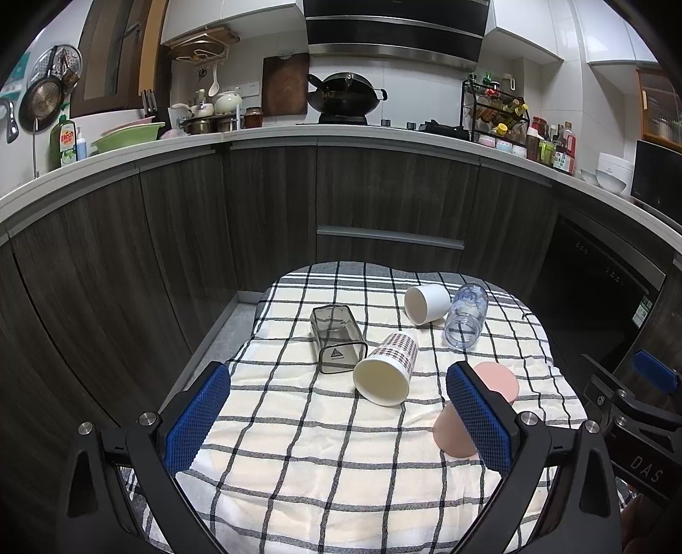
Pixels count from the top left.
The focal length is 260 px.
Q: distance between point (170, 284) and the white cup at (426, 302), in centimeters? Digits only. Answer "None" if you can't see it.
72.5
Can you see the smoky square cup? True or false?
True
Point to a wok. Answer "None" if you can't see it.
(345, 96)
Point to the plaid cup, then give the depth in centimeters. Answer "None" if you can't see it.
(385, 368), 29.1 centimeters
